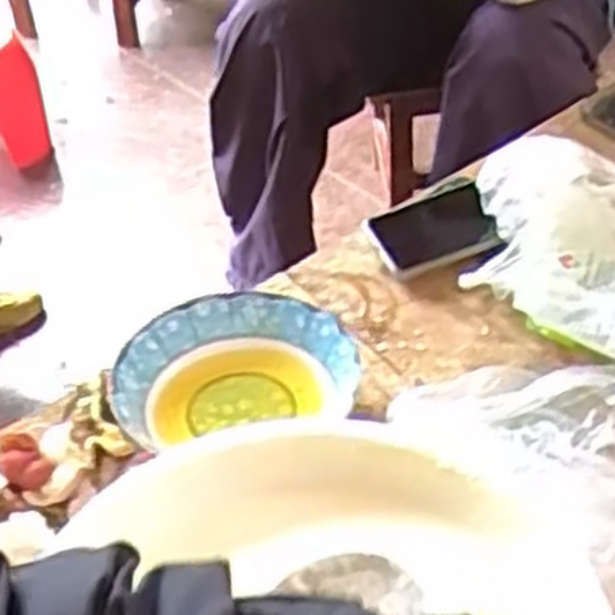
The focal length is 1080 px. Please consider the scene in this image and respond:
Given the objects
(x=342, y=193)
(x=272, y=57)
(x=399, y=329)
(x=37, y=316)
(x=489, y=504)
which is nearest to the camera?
(x=489, y=504)

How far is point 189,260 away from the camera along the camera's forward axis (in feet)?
5.66

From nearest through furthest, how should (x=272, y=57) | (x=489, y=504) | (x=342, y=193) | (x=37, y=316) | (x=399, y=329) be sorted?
1. (x=489, y=504)
2. (x=399, y=329)
3. (x=272, y=57)
4. (x=37, y=316)
5. (x=342, y=193)

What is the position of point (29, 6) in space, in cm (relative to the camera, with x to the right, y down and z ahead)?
(-63.9, -69.2, 252.8)

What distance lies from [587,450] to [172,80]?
1.68 meters

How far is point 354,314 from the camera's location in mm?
880

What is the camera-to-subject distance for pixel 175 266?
5.651ft

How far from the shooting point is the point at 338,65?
4.411ft

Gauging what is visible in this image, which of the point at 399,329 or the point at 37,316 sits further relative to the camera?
the point at 37,316

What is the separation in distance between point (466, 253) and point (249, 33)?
51.5 centimetres

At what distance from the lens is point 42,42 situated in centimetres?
246.9

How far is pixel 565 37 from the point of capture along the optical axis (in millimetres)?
1204

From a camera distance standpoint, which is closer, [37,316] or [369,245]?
[369,245]

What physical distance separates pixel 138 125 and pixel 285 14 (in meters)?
0.78

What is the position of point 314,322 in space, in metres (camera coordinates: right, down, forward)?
(0.005, 0.011, 0.805)

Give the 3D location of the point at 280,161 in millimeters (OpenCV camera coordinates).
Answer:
(-33, -180, 1339)

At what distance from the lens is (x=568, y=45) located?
3.956 ft

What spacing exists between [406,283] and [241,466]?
319 mm

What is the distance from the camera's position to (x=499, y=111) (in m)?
1.24

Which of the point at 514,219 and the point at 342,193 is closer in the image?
the point at 514,219

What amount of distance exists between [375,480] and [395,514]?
0.02m

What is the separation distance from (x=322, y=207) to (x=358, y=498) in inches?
48.05

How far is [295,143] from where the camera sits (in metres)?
1.36
